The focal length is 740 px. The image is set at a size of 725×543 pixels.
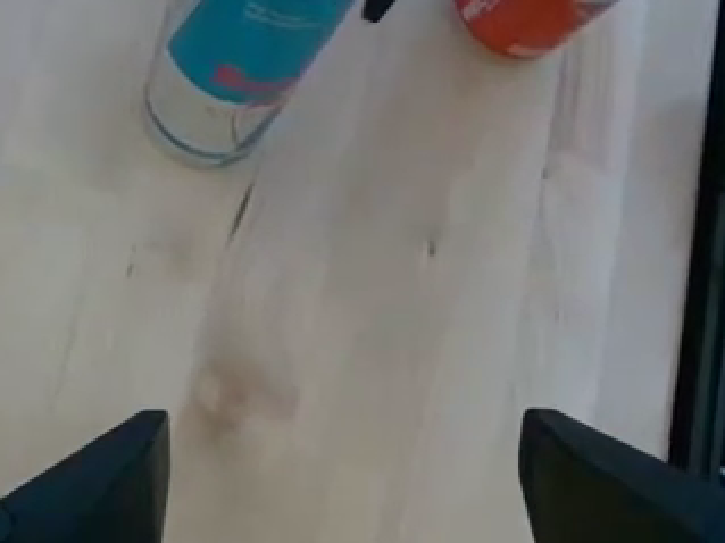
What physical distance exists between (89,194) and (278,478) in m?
0.138

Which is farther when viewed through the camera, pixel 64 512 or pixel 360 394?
pixel 360 394

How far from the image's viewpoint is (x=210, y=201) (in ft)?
1.002

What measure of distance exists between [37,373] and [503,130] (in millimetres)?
243

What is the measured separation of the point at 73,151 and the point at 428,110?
16.4 cm

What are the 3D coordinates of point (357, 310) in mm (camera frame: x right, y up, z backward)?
(-3, -17, -323)

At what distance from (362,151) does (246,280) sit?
82 millimetres

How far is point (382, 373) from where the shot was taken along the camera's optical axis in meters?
0.322

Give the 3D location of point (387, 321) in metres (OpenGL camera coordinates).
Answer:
(0.010, -0.022, -0.328)

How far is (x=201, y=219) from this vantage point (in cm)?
30.2

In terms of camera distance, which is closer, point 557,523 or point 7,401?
point 557,523

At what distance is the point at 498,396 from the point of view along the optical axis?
1.127 feet

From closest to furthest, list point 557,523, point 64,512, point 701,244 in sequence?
point 64,512 → point 557,523 → point 701,244

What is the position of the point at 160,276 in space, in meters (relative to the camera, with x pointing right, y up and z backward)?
(-0.082, -0.002, -0.290)

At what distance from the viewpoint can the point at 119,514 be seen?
0.253 feet

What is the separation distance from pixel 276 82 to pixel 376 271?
4.59 inches

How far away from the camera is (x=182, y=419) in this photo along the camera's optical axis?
283 mm

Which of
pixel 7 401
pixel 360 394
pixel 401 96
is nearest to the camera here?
pixel 7 401

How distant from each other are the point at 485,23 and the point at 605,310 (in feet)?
0.490

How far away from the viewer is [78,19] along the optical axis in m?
0.298

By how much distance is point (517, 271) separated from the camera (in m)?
0.360

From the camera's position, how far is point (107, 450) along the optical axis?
8.5 cm
